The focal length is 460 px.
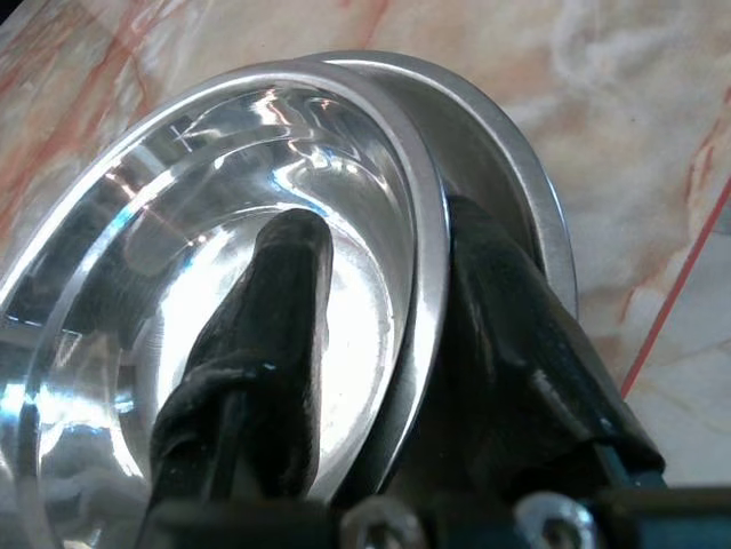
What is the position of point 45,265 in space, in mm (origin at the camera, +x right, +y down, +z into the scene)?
(-103, -1, 148)

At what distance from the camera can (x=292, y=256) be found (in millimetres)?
69

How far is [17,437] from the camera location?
133mm

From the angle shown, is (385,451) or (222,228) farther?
(222,228)

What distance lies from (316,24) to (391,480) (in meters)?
0.22

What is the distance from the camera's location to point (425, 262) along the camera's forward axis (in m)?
0.07

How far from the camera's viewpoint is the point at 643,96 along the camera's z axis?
5.10 inches

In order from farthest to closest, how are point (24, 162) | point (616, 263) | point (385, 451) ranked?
point (24, 162), point (616, 263), point (385, 451)

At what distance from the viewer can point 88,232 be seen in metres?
0.15

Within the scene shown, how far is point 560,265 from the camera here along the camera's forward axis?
10.0 centimetres

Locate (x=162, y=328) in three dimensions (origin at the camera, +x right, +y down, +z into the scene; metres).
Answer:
(-0.069, 0.020, 0.156)

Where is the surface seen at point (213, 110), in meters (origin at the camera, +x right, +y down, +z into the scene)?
(-0.046, -0.047, 0.138)

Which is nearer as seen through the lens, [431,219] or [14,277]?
[431,219]

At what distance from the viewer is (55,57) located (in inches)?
16.64

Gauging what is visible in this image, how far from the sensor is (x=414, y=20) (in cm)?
19.2

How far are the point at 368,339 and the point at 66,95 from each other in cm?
37.2

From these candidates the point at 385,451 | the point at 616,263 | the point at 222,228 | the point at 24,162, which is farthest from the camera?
the point at 24,162

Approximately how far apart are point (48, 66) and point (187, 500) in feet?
1.63

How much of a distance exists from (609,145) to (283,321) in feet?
0.36

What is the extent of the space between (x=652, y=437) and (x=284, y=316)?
0.09 m

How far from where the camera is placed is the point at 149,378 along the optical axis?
15.0cm

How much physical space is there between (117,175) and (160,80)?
6.76 inches

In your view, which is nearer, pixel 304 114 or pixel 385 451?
pixel 385 451
